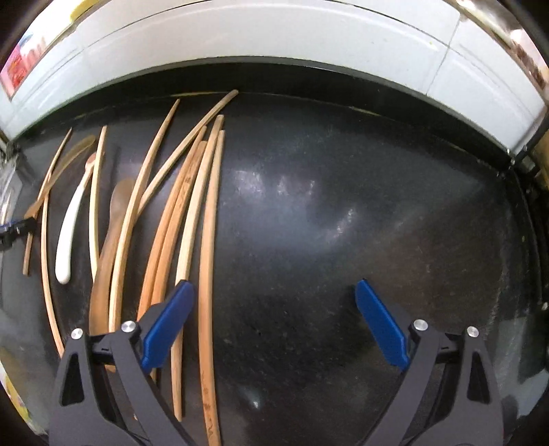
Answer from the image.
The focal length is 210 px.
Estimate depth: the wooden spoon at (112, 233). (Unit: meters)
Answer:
0.12 meters
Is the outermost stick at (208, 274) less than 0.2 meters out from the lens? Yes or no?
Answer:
yes
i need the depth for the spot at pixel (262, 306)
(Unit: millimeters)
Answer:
115 millimeters
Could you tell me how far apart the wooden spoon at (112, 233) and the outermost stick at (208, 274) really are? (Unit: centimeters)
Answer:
8 centimeters
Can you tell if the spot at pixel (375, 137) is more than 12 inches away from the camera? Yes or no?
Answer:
no
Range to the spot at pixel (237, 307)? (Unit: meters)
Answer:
0.11 meters
